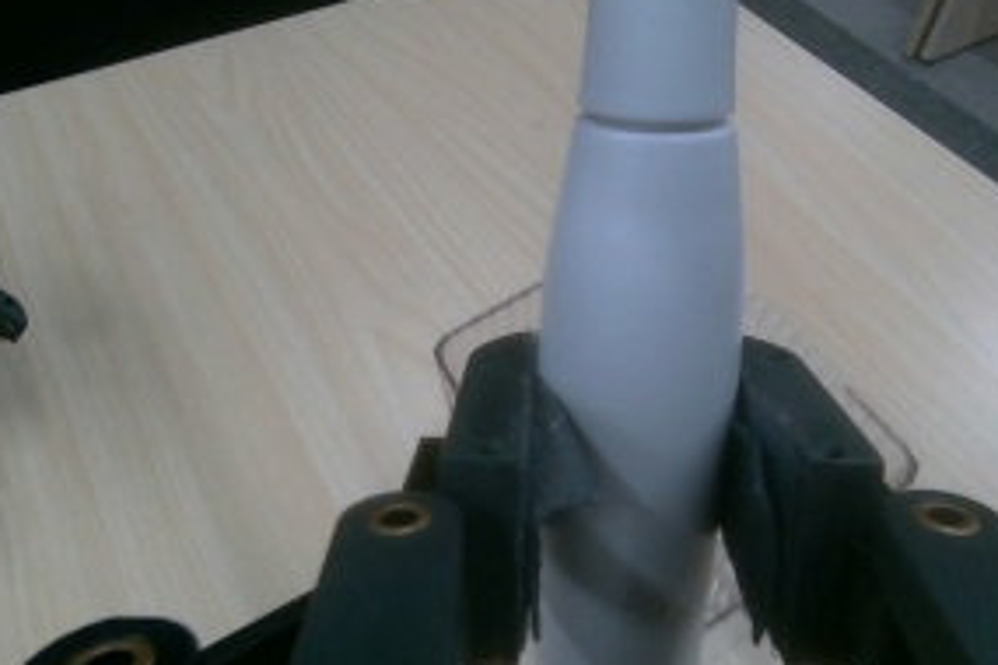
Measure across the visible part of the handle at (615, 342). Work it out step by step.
True size ≈ 2.3 cm
Edge pixels: (540, 341), (740, 344)
Apparent size = √((740 − 540)² + (344 − 341)²) = 200 px
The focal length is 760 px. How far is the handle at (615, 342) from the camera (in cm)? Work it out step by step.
Depth = focal length × true size / apparent size = 760 × 2.3 / 200 = 8.7 cm
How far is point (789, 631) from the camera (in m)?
0.08
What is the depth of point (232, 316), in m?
0.36
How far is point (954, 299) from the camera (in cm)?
38.8
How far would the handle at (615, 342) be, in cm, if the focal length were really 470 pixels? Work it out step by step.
Depth = focal length × true size / apparent size = 470 × 2.3 / 200 = 5.4 cm
